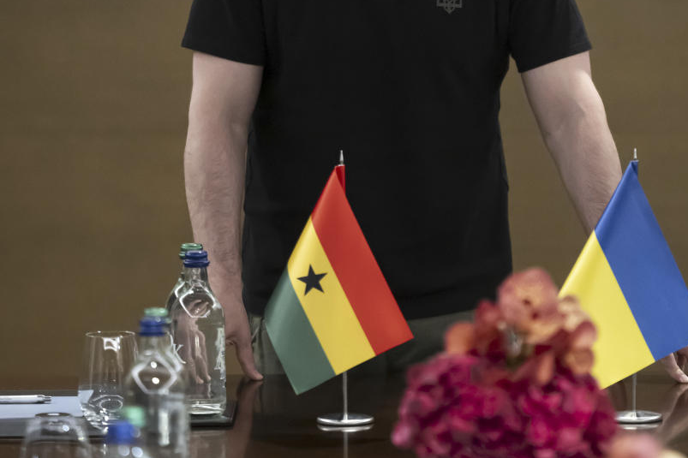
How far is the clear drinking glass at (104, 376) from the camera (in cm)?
566.8
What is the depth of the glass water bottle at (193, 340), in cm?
576.7
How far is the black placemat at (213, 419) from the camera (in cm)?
570.5
